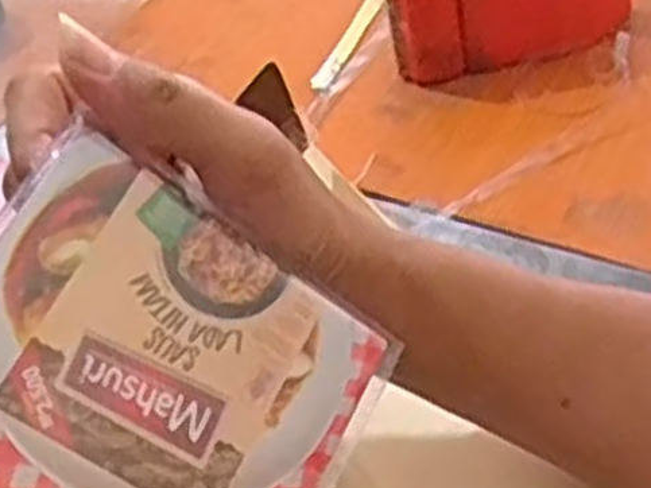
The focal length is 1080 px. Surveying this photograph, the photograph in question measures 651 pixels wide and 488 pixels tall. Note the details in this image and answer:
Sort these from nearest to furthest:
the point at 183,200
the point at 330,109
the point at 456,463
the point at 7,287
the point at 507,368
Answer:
the point at 7,287
the point at 183,200
the point at 507,368
the point at 456,463
the point at 330,109

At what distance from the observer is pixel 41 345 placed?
31.3cm

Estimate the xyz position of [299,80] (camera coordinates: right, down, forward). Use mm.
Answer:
(-14, -94, 625)

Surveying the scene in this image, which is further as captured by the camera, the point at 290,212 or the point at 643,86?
the point at 643,86

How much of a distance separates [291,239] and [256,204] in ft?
0.055

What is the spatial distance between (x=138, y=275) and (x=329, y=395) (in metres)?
0.074

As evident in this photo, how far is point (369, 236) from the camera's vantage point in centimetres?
37.7

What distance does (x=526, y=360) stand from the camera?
375mm

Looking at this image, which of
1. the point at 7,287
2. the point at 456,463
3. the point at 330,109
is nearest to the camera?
the point at 7,287

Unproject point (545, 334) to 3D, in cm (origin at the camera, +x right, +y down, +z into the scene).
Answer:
(7.7, 3.2, 37.4)

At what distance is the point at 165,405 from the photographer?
12.94 inches

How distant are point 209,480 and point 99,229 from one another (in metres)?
0.082

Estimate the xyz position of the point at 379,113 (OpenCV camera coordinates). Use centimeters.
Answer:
(3.0, -7.1, 58.9)

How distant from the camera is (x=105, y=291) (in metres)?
0.326

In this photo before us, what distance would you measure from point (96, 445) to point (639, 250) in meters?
0.280

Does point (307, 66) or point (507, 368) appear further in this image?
point (307, 66)

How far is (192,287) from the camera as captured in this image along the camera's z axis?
339 mm

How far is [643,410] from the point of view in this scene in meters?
0.366

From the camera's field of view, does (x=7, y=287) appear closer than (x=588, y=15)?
Yes

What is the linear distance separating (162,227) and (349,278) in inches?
2.60

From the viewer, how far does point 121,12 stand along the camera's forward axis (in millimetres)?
706

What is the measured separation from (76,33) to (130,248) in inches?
2.53

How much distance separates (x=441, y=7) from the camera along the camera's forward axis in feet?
1.831
